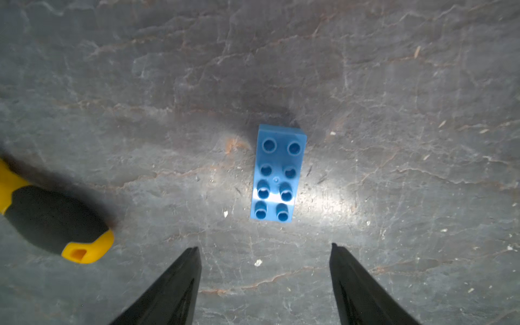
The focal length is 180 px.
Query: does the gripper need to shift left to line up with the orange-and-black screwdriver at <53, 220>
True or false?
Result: True.
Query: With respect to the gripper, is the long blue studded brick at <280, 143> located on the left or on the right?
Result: Right.
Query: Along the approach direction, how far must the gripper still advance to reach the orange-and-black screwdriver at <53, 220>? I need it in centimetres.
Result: 3.9 centimetres.
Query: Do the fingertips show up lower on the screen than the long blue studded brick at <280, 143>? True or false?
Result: True.
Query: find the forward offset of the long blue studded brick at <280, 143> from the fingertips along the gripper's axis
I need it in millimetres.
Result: 46 millimetres.
